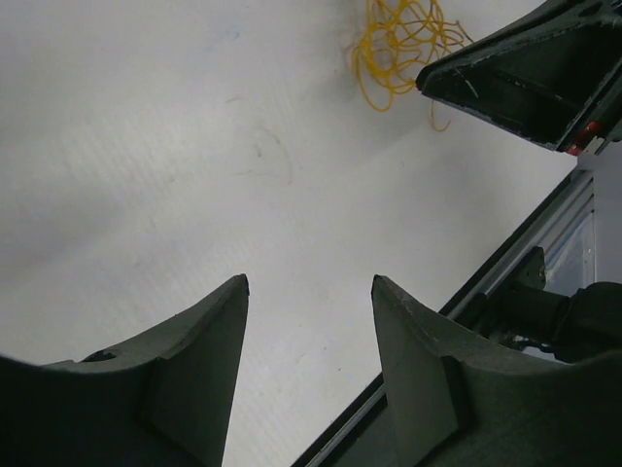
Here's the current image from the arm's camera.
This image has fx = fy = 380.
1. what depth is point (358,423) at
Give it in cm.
35.0cm
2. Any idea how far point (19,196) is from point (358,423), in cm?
31.3cm
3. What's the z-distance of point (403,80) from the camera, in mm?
313mm
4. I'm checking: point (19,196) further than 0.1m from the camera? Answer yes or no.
yes
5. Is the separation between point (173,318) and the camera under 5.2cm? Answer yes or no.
no
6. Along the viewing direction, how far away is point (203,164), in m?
0.221m
